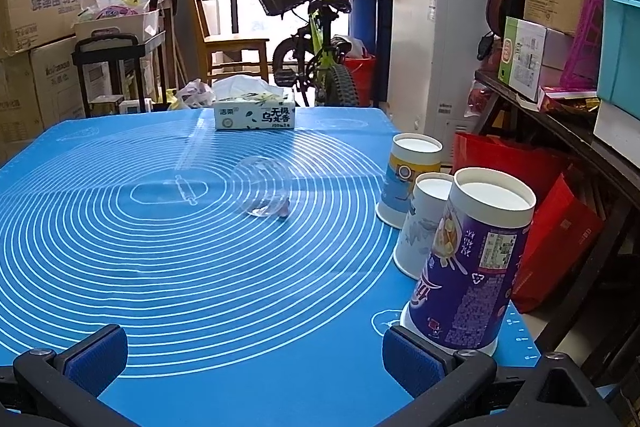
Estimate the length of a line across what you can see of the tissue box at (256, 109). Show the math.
Real size: about 13.2 cm
Opposite edges: (214, 111), (295, 109)
Size in the image = sqrt((295 - 214)^2 + (111 - 109)^2) = 81 px
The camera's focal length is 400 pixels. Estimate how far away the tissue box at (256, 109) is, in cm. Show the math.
Depth = focal length * real size / size in the image = 400 * 13.2 / 81 = 65.2 cm
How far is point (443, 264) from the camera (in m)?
0.230
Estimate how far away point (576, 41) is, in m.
0.619
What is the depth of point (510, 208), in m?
0.192
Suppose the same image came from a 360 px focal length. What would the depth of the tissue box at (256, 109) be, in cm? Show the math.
Depth = focal length * real size / size in the image = 360 * 13.2 / 81 = 58.7 cm
